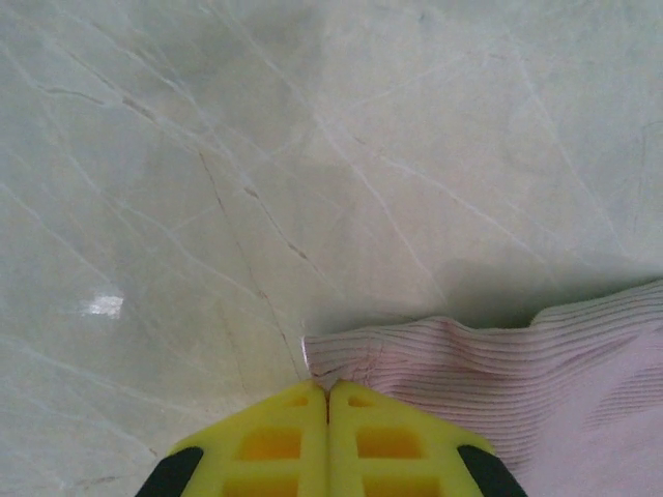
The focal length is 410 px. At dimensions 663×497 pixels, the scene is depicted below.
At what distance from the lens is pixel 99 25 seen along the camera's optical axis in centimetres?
6.3

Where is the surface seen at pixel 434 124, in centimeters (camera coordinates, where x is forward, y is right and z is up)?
(8.0, 2.2, 2.5)

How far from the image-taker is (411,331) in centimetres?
9.6

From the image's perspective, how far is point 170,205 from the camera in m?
0.076

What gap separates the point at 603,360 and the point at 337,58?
0.334 ft

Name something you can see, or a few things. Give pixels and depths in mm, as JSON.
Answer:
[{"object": "ribbed pink hem", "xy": [456, 357], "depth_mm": 100}]

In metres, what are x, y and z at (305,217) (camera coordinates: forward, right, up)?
(0.082, -0.004, 0.006)

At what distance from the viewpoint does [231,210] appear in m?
0.079

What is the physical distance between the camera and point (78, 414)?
0.293 feet

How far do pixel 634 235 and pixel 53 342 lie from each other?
0.451 feet

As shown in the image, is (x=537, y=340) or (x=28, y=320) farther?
(x=537, y=340)

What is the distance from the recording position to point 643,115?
8.9 centimetres

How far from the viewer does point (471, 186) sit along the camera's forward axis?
0.287ft

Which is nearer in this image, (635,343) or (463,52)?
(463,52)

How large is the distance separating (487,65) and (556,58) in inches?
0.60

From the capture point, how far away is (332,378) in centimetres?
9.0

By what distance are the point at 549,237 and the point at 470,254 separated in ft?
0.068

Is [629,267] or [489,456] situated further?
[629,267]
